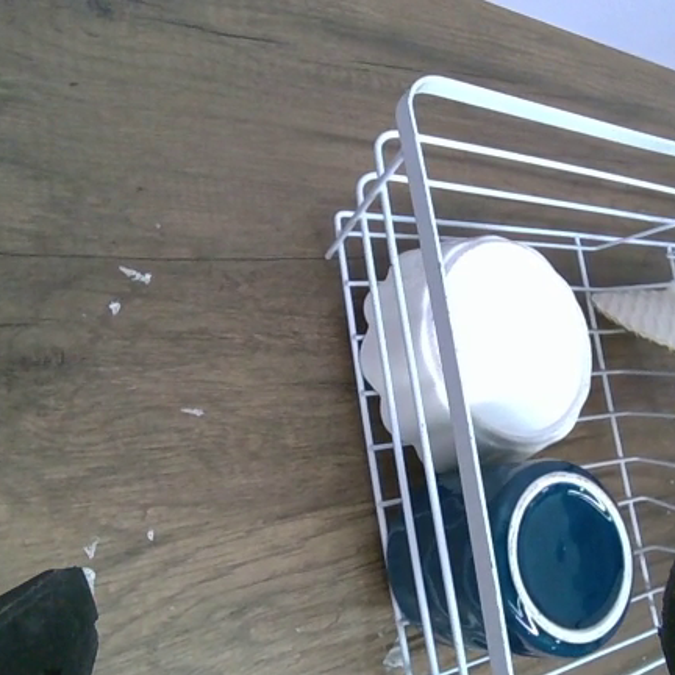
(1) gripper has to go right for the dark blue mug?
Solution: Yes
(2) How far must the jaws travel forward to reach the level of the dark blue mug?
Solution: 13.8 cm
